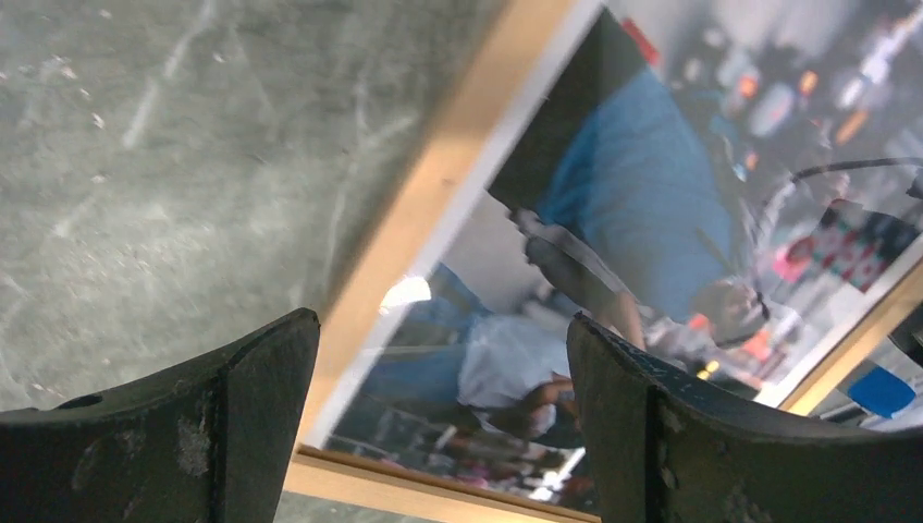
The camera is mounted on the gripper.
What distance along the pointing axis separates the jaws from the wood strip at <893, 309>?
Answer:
That'd be 10.0 cm.
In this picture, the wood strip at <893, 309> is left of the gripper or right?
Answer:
Right, I think.
